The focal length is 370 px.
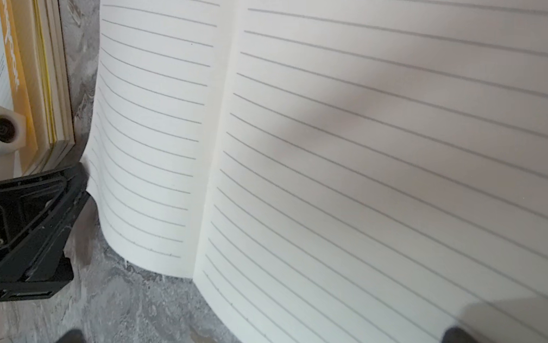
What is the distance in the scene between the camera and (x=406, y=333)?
0.113m

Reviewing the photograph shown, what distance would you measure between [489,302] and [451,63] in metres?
0.059

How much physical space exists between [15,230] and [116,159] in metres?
0.095

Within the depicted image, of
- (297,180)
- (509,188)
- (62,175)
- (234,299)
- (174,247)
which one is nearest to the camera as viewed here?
(509,188)

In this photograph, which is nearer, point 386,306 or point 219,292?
point 386,306

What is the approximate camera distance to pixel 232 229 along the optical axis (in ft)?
0.554

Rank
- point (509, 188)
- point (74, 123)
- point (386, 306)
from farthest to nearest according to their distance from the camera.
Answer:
point (74, 123), point (386, 306), point (509, 188)

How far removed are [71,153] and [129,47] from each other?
0.613 ft

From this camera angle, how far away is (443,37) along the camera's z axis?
98mm

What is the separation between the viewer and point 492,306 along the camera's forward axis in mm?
96

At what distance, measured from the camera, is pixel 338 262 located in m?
0.129

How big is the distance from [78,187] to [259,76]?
166mm

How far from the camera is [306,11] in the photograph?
128mm

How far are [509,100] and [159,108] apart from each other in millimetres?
148

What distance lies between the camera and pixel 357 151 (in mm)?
120

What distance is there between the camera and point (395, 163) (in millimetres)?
111

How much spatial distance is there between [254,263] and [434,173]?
0.283ft

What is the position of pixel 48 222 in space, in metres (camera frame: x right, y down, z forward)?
(-0.150, 0.031, 0.242)

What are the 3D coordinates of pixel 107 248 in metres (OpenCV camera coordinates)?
(-0.128, 0.054, 0.282)

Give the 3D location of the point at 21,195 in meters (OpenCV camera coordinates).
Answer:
(-0.173, 0.015, 0.248)

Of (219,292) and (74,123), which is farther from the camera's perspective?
(74,123)

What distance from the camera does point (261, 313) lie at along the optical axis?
15.9cm

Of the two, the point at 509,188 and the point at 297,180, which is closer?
the point at 509,188
